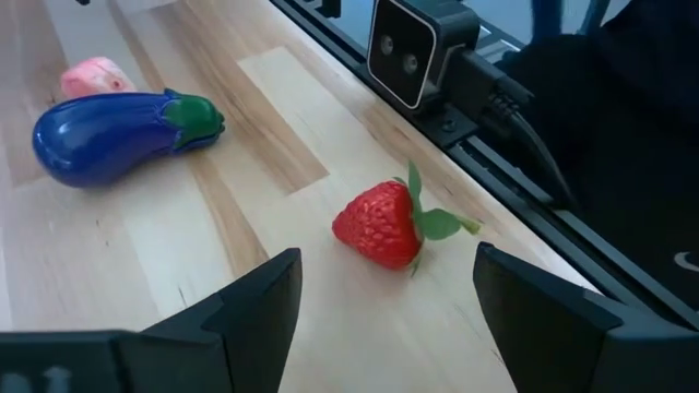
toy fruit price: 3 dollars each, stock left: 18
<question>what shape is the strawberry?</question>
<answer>it's roughly cone-shaped, narrowing toward a rounded tip.</answer>
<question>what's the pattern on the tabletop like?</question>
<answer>it has wood grain in light and darker tan strips.</answer>
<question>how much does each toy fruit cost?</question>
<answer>each toy fruit costs 3 dollars.</answer>
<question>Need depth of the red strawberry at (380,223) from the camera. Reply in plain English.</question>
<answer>The depth of the red strawberry at (380,223) is 0.129 metres.</answer>
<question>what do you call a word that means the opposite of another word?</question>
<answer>an antonym</answer>
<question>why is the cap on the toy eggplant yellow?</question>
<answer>the cap on the eggplant is actually green, not yellow.</answer>
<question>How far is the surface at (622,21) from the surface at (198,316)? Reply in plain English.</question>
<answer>A string stretched from the surface at (622,21) to the surface at (198,316) would measure 0.697 metres.</answer>
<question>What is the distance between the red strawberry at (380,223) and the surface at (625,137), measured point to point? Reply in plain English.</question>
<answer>In the real scene, the red strawberry at (380,223) and the surface at (625,137) are separated by 0.509 metres, point to point.</answer>
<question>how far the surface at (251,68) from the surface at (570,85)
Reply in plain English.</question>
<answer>From the surface at (251,68) to the surface at (570,85) it is 0.524 metres.</answer>
